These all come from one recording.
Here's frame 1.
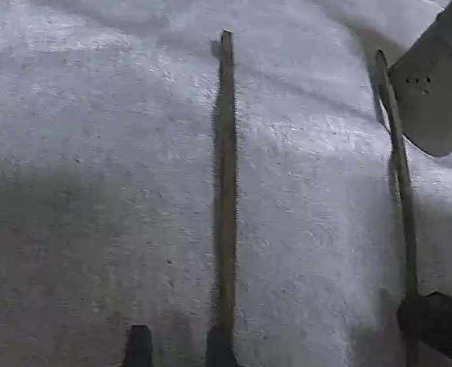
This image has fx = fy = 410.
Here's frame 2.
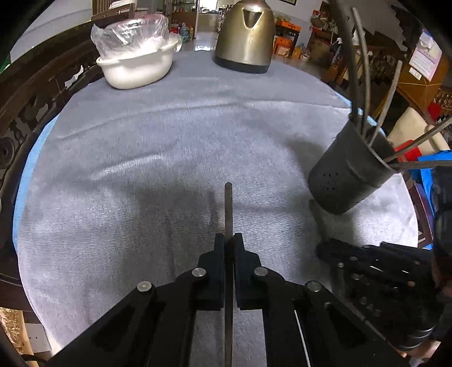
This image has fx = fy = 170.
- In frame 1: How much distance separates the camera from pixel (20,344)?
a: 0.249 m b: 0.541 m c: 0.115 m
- c
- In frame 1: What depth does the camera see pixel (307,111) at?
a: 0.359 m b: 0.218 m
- b
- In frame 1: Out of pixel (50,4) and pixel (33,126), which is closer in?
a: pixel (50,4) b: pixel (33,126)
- b
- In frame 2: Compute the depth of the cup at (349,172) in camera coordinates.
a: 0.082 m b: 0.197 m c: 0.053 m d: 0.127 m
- d
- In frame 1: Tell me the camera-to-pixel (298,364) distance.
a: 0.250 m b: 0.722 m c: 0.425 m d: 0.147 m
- d
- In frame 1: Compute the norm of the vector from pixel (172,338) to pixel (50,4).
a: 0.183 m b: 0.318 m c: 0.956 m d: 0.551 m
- a
